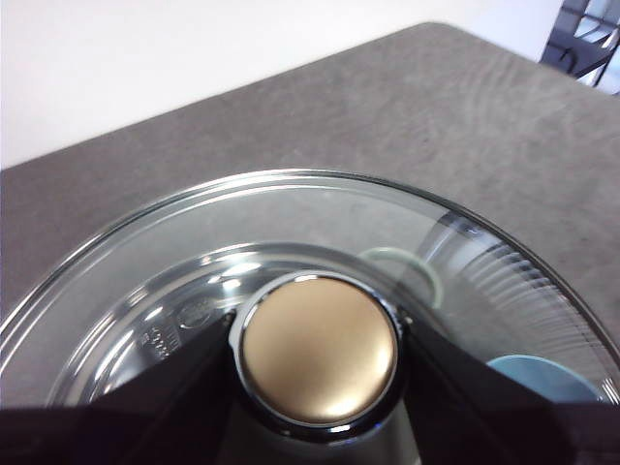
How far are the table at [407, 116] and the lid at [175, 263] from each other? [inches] About 22.2in, straight-line.
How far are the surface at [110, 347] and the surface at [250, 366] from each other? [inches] About 3.8in, straight-line.
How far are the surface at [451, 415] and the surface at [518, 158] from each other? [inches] About 23.6in, straight-line.
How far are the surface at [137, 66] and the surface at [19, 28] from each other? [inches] About 5.6in, straight-line.
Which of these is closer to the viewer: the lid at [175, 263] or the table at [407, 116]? Looks like the lid.
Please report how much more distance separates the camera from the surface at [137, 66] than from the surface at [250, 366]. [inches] About 19.8in.
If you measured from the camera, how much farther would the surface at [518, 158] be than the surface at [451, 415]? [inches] My estimate is 20.7in.
